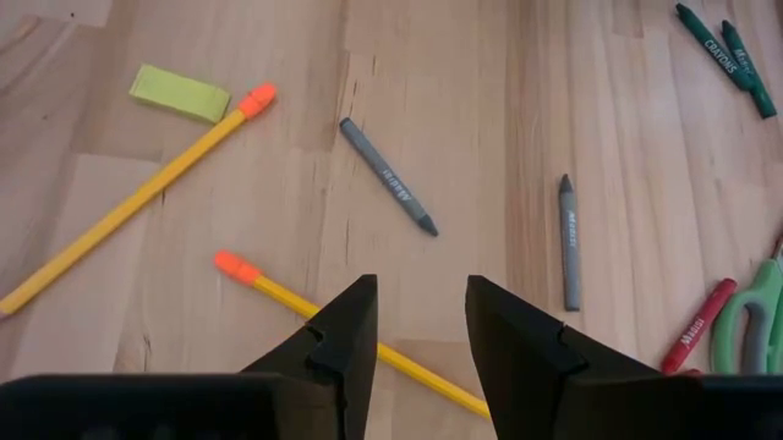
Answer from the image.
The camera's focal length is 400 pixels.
Query: Camera frame question: should the TCP go up or down to point at the yellow pencil? Answer in a sentence.
Result: The gripper, to aim squarely at the yellow pencil, must move in the image down.
Query: How far in front of the end effector tip, along its axis, is the yellow pencil? Answer in a sentence.
Result: The approach-axis offset between the TCP and the yellow pencil is 8.3 cm.
Query: how far forward must the claw go to be level with the yellow eraser
Answer in a sentence.
Result: The along-axis distance from the fingertips to the yellow eraser works out to 13.8 cm.
Query: Shift the hand to face the yellow eraser: how much over and up or down? Answer in a sentence.
Result: You point straight at the yellow eraser after moving 12.8 cm left and 4.6 cm up.
Query: What is the lateral distance, with direction, from the gripper tips to the yellow pencil? Answer in a sentence.
Result: The left/right displacement of the yellow pencil relative to the tool tip is 6.2 cm left.
